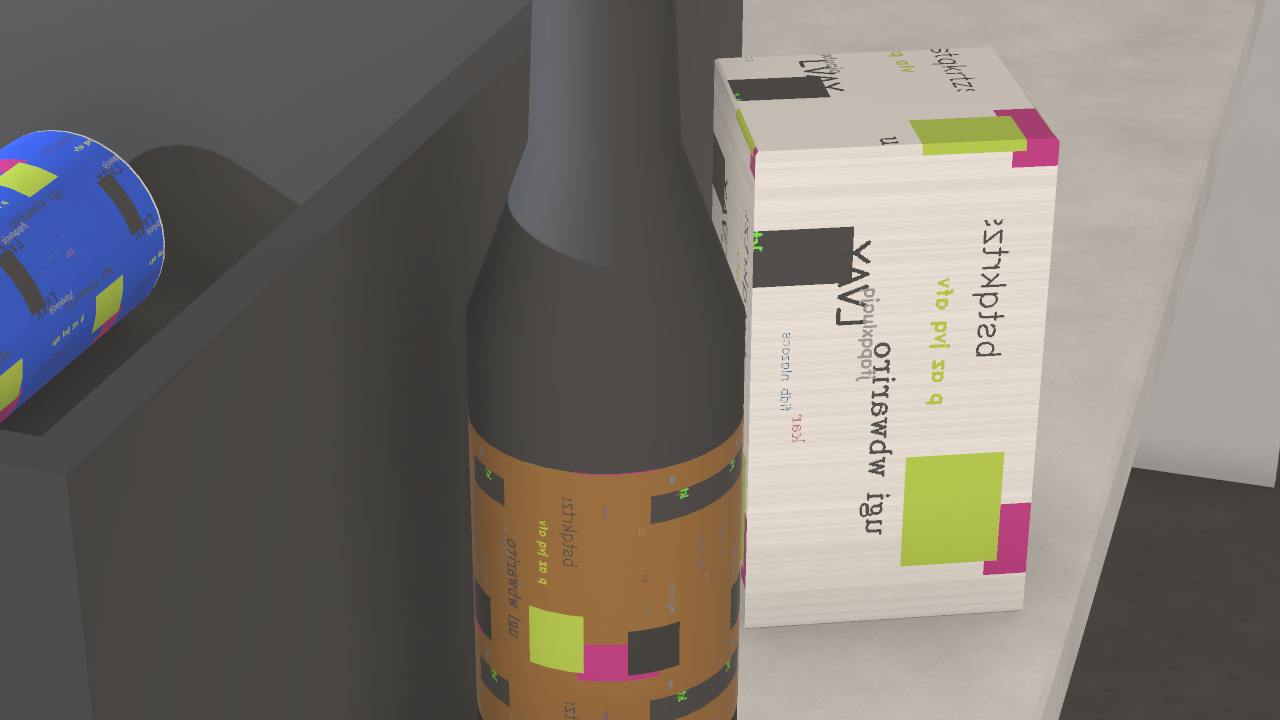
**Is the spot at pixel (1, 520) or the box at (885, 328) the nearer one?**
The spot at pixel (1, 520)

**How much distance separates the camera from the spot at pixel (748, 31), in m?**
1.128 m

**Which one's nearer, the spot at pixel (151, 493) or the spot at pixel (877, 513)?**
The spot at pixel (151, 493)

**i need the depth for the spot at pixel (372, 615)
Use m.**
0.574 m

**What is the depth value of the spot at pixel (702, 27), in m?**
0.755 m

